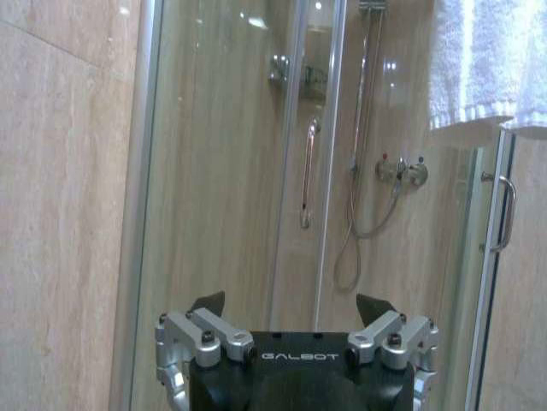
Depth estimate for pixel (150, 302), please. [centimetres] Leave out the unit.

62.9

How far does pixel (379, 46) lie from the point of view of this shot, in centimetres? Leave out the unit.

122.8

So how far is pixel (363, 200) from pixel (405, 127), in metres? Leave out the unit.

0.293

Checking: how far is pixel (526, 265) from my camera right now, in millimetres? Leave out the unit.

1002

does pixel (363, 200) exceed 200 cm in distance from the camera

nope

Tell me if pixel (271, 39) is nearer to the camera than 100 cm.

yep

